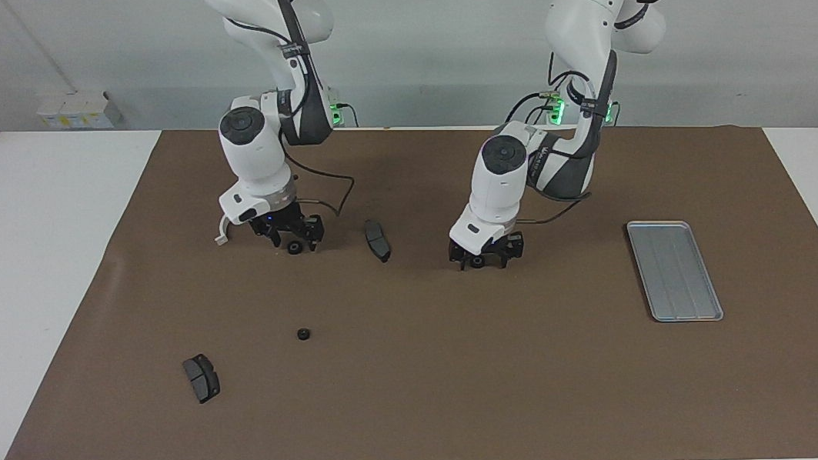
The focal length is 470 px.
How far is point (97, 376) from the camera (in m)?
0.85
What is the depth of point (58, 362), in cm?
86.4
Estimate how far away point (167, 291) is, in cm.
95.6
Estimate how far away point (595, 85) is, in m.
0.76
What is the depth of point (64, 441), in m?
0.79
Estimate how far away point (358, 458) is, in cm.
78.6
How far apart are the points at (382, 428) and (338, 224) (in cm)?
44.9
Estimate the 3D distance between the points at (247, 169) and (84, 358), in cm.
49.7
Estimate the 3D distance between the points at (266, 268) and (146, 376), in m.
0.28
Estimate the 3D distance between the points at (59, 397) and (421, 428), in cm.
63.9
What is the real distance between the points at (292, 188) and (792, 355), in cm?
99.3
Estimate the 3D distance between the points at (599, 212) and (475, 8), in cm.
94.5
